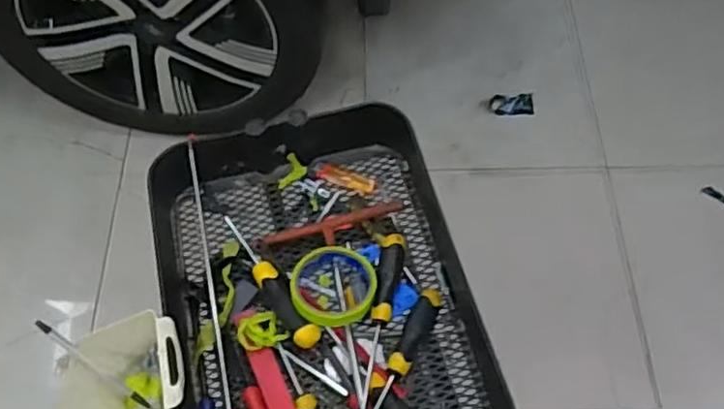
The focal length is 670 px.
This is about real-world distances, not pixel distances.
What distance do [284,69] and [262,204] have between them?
0.759 metres

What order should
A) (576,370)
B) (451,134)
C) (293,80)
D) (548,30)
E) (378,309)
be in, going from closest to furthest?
1. (378,309)
2. (576,370)
3. (293,80)
4. (451,134)
5. (548,30)

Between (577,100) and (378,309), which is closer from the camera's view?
(378,309)

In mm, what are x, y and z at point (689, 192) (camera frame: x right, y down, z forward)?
(821, -30, 1641)

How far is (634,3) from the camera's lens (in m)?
2.125

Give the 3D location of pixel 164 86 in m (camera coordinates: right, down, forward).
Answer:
(-0.462, -0.274, 1.575)

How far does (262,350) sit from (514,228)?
2.679ft

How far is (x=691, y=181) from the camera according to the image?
5.385ft

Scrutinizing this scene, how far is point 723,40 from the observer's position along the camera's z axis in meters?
2.038

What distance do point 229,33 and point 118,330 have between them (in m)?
0.892

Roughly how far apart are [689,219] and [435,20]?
82.5 cm

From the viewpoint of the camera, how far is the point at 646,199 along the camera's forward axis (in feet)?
5.476

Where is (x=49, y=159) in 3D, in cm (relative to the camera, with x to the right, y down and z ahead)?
(-77.8, -11.2, 169.1)

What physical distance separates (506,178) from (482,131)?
305 mm

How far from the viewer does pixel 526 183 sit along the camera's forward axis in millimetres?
1412

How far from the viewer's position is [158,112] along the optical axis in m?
1.621

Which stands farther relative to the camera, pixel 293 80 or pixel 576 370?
pixel 293 80

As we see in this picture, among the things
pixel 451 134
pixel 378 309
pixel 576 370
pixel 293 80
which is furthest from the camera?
pixel 451 134

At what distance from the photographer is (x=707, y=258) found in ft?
5.326

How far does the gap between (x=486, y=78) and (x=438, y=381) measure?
1.202 metres

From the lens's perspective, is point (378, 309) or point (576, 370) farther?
point (576, 370)

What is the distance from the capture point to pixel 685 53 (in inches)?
81.95

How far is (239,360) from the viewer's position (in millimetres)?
693
